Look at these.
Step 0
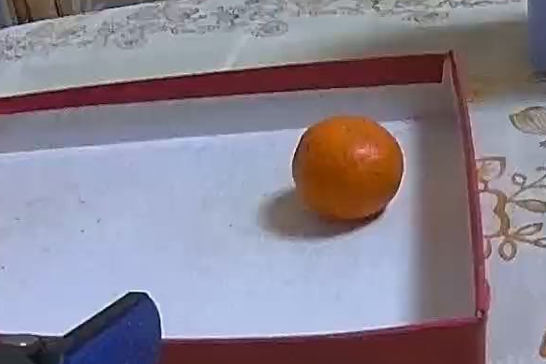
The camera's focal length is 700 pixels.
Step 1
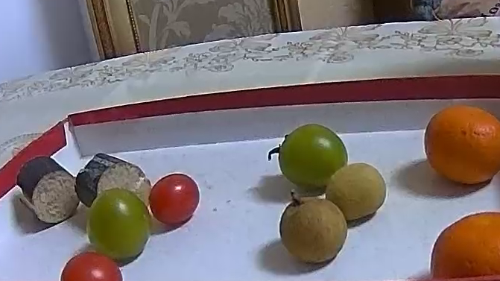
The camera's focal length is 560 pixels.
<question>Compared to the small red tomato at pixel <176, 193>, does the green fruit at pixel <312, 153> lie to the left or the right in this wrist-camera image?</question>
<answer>Right</answer>
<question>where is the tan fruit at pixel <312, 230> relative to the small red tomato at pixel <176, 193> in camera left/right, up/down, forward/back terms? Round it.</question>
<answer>7 cm to the right; 2 cm down; 5 cm back</answer>
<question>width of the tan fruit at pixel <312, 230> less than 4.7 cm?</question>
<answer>Yes</answer>
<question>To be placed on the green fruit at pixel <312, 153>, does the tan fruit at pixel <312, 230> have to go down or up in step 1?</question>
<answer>Up</answer>
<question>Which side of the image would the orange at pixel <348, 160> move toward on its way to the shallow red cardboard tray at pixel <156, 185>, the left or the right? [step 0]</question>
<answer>Left</answer>
